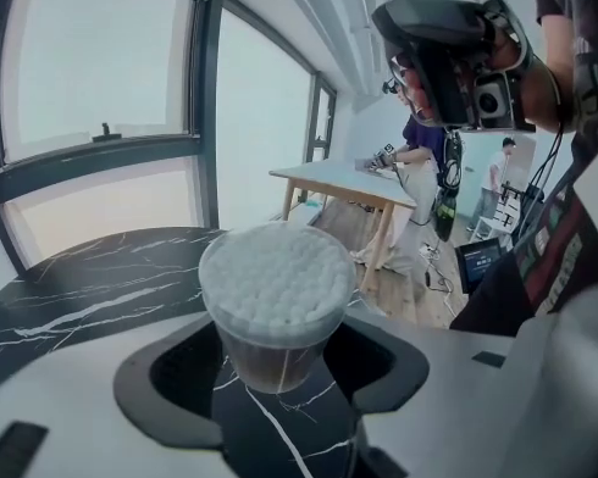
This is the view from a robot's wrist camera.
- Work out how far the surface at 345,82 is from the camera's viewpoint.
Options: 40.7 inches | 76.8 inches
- 76.8 inches
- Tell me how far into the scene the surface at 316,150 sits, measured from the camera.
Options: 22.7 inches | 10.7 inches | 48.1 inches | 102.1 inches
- 102.1 inches
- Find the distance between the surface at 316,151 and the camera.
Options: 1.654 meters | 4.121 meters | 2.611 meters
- 2.611 meters
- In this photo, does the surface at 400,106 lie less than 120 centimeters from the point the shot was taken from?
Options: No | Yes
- No
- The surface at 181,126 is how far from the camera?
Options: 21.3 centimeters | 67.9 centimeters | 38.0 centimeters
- 67.9 centimeters
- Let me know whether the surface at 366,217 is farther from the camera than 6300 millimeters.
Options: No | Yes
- No
